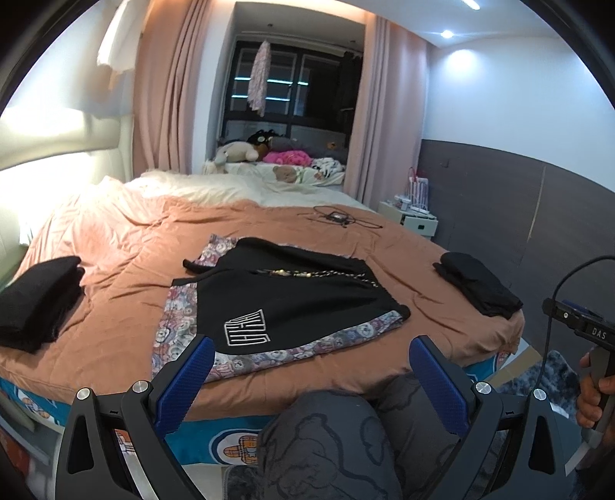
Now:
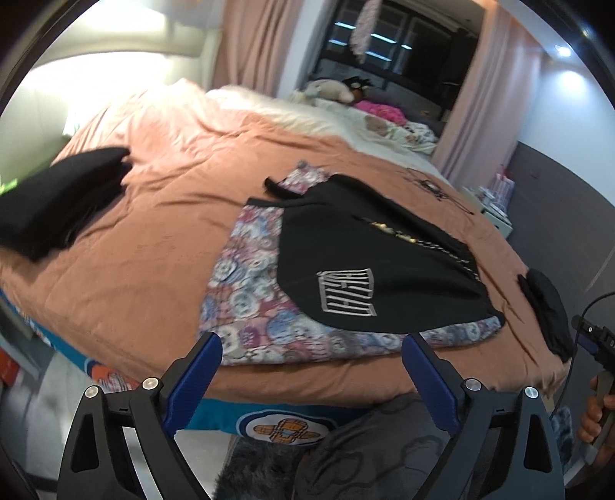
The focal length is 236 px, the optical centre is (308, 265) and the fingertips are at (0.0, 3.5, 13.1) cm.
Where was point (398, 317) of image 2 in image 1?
[291, 337]
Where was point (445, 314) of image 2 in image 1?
[338, 323]
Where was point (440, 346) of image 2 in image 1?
[331, 349]
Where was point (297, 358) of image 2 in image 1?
[213, 378]
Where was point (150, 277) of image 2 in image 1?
[118, 349]
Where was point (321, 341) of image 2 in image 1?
[226, 364]
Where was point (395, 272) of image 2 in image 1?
[290, 304]
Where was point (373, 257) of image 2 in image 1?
[270, 298]
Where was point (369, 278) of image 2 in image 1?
[261, 316]
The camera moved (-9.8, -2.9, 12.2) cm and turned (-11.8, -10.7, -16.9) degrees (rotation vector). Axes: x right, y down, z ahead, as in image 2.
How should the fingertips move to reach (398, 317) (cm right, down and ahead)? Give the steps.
Same point in image 1: (291, 337)
Lens distortion: too large to triangulate
Depth ≈ 28.0 cm
Right of the camera ≈ 11.4 cm
Down from the camera ≈ 6.6 cm
From the fingertips = (right, down, depth) − fingertips = (11.4, 6.6, 28.0) − (0.0, 3.5, 13.1) = (11.4, 3.1, 14.9) cm
Between the fingers? no
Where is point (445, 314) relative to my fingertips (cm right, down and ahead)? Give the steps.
Same point in image 1: (338, 323)
Lens distortion: too large to triangulate
Depth ≈ 29.9 cm
Right of the camera ≈ 20.2 cm
Down from the camera ≈ 7.1 cm
From the fingertips = (right, down, depth) − fingertips = (20.2, 7.1, 29.9) − (0.0, 3.5, 13.1) = (20.2, 3.6, 16.8) cm
Between the fingers? no
